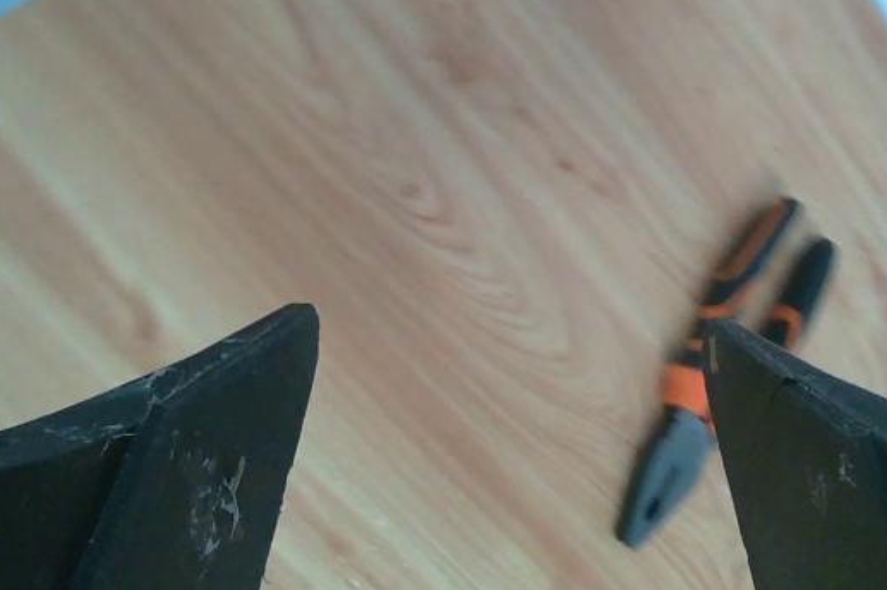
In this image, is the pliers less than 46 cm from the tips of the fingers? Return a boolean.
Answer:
True
